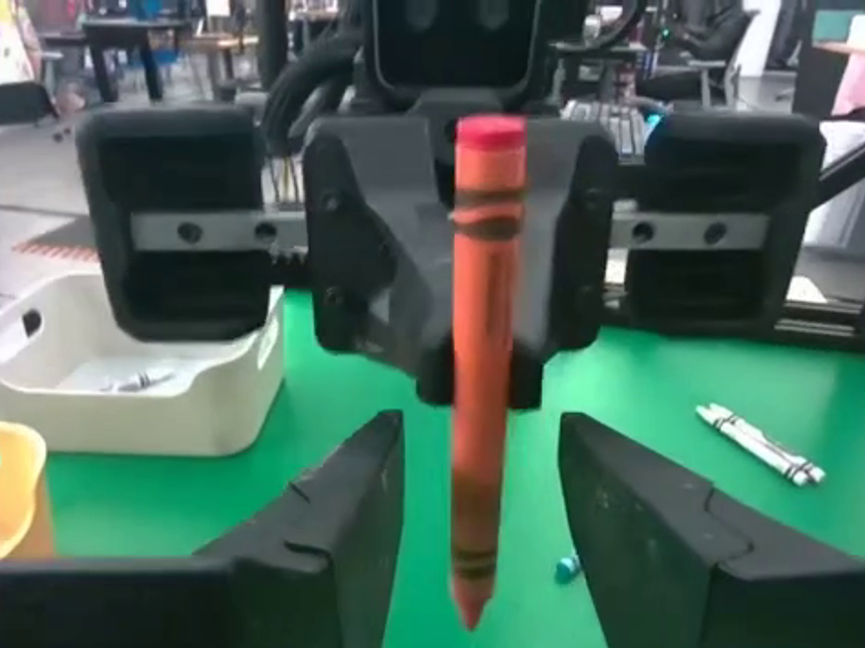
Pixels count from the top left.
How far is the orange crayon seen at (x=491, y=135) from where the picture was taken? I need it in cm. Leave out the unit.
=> 7.3
